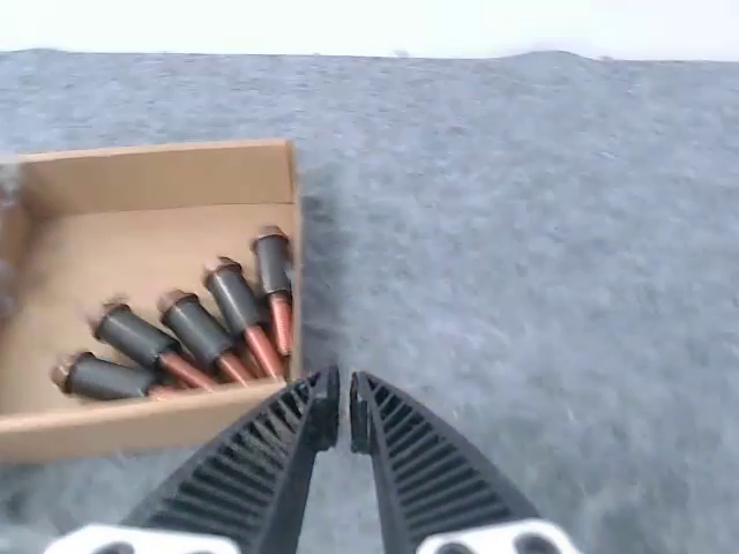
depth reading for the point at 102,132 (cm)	37
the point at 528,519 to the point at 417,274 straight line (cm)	21
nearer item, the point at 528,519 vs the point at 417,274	point at 528,519
